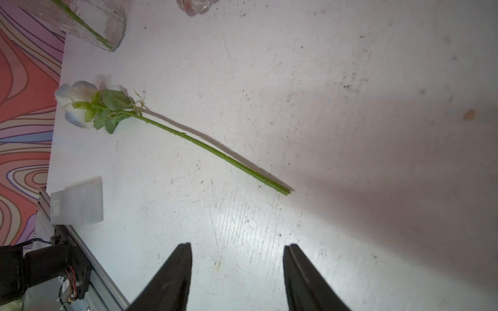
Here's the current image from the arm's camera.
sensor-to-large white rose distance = 12 in
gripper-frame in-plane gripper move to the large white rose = 11 in to the left / 2 in up
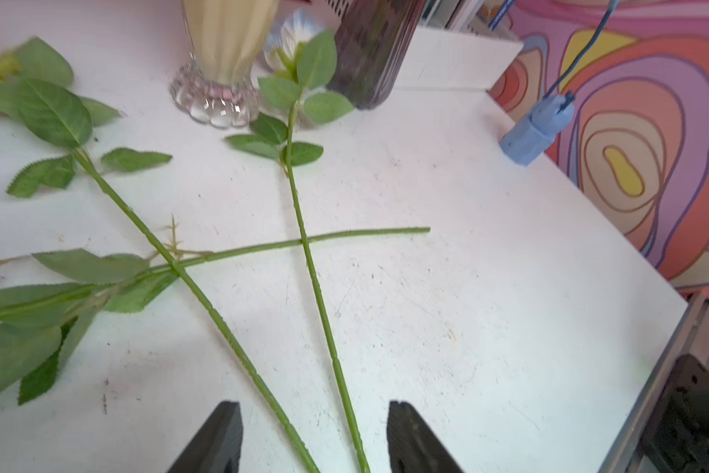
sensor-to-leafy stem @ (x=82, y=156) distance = 10 in
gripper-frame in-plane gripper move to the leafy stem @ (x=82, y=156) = 7 in to the left / 1 in up
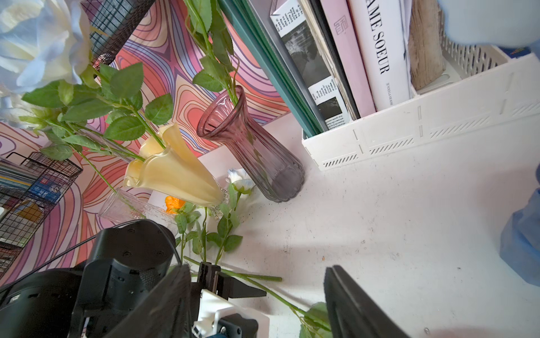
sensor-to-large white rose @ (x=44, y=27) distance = 5 in
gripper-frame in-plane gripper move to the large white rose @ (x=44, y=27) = 6 in to the left / 4 in up
